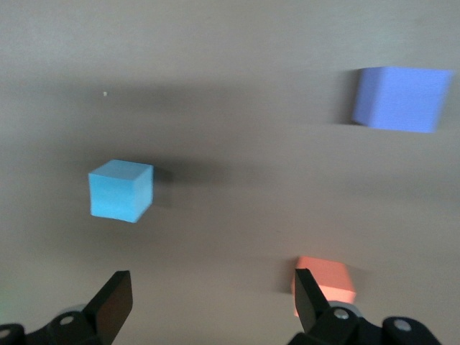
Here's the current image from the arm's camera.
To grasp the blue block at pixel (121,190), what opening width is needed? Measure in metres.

Probably around 0.084 m.

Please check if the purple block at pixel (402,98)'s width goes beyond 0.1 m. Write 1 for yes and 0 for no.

0

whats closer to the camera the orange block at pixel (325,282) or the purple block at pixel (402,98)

The purple block, by the look of it.

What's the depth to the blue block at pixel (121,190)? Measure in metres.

The depth is 0.342 m.

